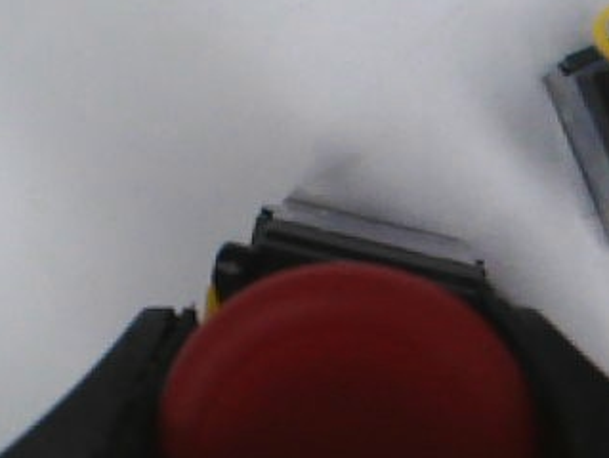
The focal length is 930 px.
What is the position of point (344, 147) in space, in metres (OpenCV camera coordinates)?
(0.007, -0.014, 0.163)

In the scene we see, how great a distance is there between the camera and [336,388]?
9.3cm

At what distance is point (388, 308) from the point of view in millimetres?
95

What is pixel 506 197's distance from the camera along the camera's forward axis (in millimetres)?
162

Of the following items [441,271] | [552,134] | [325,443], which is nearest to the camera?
[325,443]

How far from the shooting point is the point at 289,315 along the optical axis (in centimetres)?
9.5

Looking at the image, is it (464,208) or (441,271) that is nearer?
(441,271)

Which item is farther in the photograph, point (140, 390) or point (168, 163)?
point (168, 163)

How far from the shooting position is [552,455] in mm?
93

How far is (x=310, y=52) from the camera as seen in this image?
161 millimetres

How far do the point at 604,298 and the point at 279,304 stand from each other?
87 mm

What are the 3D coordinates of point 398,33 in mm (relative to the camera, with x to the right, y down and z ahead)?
(16, -34, 159)

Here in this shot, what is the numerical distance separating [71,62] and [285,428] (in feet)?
0.305

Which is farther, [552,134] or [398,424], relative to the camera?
[552,134]

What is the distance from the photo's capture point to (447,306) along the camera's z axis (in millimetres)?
97

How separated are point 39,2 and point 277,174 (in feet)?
0.167

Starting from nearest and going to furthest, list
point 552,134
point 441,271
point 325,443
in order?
point 325,443 < point 441,271 < point 552,134

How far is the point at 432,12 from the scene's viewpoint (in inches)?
6.24

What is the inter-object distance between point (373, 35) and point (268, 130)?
25mm

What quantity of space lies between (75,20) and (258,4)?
3.2 cm

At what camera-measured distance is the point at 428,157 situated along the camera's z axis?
0.532 ft

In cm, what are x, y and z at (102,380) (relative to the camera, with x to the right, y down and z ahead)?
(-2.1, 1.6, 10.1)

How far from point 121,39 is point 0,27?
2.1 cm
